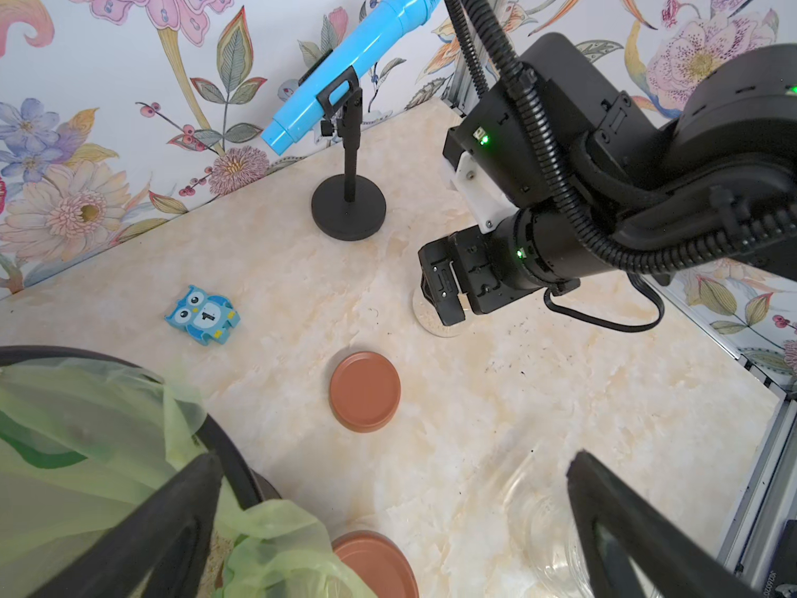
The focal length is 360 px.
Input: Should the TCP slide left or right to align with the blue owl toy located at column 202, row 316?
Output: Left.
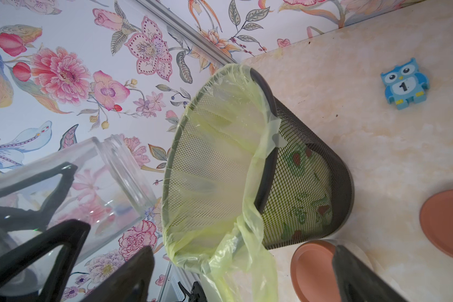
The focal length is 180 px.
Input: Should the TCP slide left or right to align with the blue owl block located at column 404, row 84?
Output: Right.
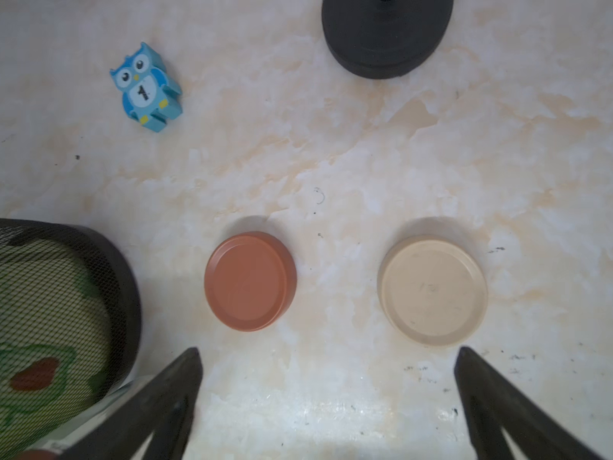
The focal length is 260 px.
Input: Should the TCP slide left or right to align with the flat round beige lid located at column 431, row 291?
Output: Right.
